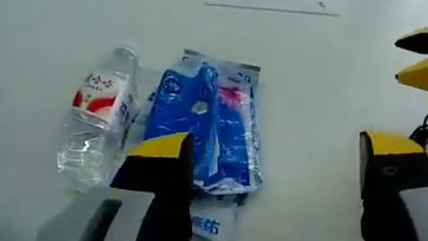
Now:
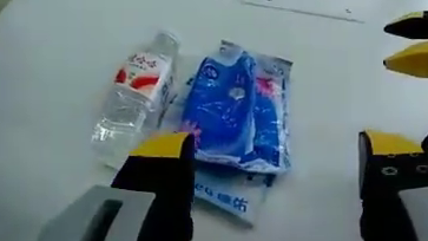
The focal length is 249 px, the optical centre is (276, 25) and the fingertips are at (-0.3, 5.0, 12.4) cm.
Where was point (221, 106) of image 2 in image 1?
[184, 123]
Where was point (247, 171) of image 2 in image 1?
[213, 194]
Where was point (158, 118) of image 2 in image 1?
[121, 139]
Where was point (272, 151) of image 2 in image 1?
[242, 168]
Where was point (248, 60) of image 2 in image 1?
[209, 71]
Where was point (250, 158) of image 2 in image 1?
[217, 179]
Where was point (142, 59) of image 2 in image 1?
[97, 79]
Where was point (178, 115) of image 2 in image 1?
[140, 134]
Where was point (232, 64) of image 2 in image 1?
[195, 75]
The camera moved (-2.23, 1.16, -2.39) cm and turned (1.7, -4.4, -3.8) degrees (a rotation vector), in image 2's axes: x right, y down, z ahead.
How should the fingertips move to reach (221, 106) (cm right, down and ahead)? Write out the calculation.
Same point in image 1: (184, 123)
Lens distortion: too large to triangulate
Depth ~ 23.6 cm
Right of the camera ~ -5.6 cm
Down from the camera ~ 8.2 cm
From the fingertips = (right, down, depth) - fingertips = (-5.6, 8.2, 23.6) - (-0.3, 5.0, 12.4) = (-5.3, 3.2, 11.2) cm
Between the fingers? no
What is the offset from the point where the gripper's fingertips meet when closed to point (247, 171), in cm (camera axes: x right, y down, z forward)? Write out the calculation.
Same point in image 1: (213, 194)
Lens distortion: too large to triangulate
Depth ~ 20.5 cm
Right of the camera ~ -2.8 cm
Down from the camera ~ 13.8 cm
From the fingertips = (right, down, depth) - fingertips = (-2.8, 13.8, 20.5) - (-0.3, 5.0, 12.4) = (-2.5, 8.8, 8.1) cm
Between the fingers? no
